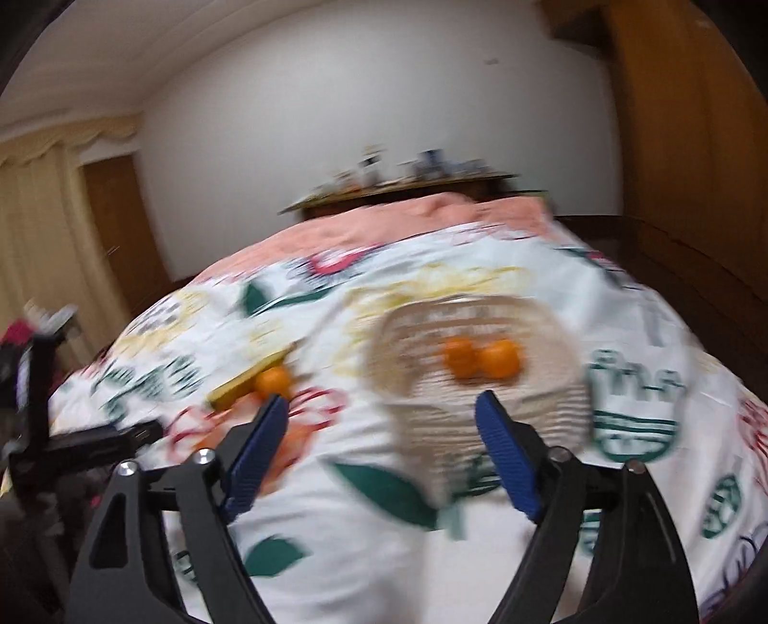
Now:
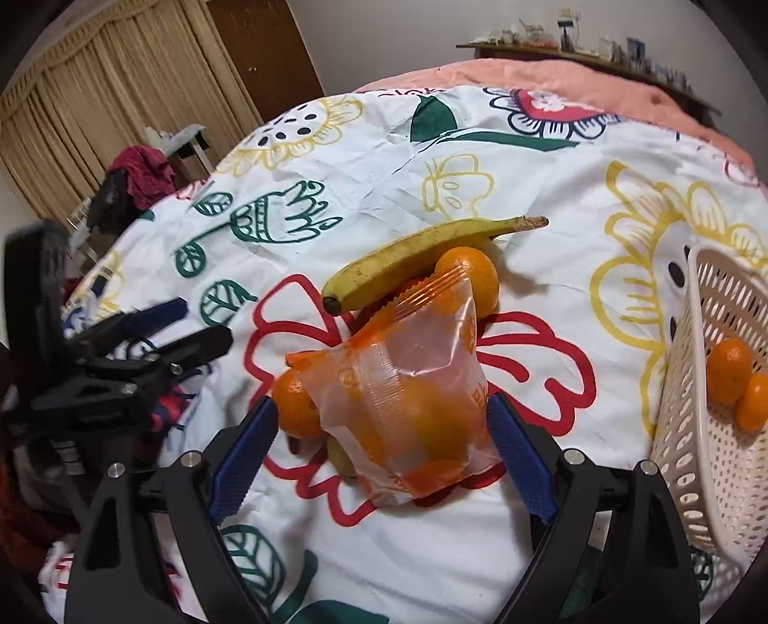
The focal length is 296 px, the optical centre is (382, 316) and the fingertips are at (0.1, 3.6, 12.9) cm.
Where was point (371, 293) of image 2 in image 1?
[229, 401]
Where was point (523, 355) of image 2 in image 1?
[305, 405]
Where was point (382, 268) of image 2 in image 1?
[233, 386]
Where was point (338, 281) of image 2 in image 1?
[212, 394]
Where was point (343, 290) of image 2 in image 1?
[215, 397]
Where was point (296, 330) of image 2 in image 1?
[194, 434]
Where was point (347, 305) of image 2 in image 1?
[218, 405]
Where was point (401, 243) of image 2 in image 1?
[239, 376]
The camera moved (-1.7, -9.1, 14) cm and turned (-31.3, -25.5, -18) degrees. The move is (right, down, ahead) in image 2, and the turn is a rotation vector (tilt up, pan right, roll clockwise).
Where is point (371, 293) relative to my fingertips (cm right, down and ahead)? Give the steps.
Same point in image 1: (229, 401)
Lens distortion: too large to triangulate
Depth by eye: about 15.4 cm
Right of the camera = (x - centre x) * depth / focal length = (371 - 382) * 15.4 / 296 = -0.6 cm
Down from the camera = (y - centre y) * depth / focal length = (293 - 316) * 15.4 / 296 = -1.2 cm
From the fingertips = (right, down, depth) - fingertips = (-0.6, -1.2, 15.4) - (0.1, 3.6, 12.9) = (-0.7, -4.8, 2.5) cm
If I closed now, would that point be between the fingertips? no
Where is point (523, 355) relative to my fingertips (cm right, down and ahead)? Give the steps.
Same point in image 1: (305, 405)
Lens distortion: small
With the camera's turn undone = (305, 405) rotated by (31.3, 25.5, 18) degrees = (443, 232)
Parallax in y = 232 - 355 = -123 px
Pixels from centre = 232 - 316 = -84 px
Depth = (focal length * move down - pixels from centre * move ahead) / parallax = (296 * (-9.1) - (-84) * 14) / (-123) = (-2693.6 - (-1176)) / (-123) = -1517.6 / (-123) = 12.3 cm
Right of the camera: about 6.5 cm
Down from the camera: about 1.8 cm
From the fingertips = (right, down, depth) - fingertips = (6.5, 1.8, 12.3) - (0.1, 3.6, 12.9) = (6.4, -1.8, -0.6) cm
If I closed now, would that point be between the fingertips? no
